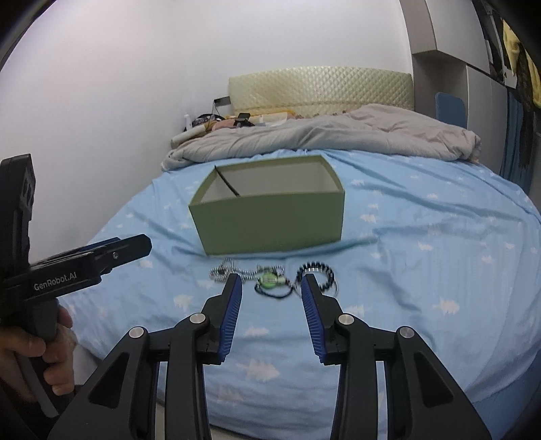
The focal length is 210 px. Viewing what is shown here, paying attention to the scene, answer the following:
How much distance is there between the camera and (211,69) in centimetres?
159.0

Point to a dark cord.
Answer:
(278,297)

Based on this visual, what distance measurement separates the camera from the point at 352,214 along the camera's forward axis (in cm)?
41.3

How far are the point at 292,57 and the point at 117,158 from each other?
66.04 inches

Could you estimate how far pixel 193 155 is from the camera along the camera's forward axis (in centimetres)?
86.8

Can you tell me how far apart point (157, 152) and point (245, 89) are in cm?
98.4

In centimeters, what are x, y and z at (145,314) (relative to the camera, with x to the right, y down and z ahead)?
(-19.4, 13.9, 26.3)

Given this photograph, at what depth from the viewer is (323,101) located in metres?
1.57

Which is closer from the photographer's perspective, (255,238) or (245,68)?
(255,238)

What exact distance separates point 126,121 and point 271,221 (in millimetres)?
1385

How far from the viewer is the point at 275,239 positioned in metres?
0.34

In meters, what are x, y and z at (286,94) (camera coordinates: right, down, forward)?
(0.160, -1.178, 1.597)

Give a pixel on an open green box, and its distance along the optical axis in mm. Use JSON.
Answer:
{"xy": [270, 223], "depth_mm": 322}

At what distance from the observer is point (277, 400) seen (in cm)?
16.2

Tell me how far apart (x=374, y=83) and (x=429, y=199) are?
162.4 cm

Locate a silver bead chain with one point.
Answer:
(224,270)

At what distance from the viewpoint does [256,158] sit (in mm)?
806

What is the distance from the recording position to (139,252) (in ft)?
0.47

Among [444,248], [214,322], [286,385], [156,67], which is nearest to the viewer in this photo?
[214,322]

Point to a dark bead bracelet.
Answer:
(318,268)

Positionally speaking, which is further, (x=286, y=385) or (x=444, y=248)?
(x=444, y=248)
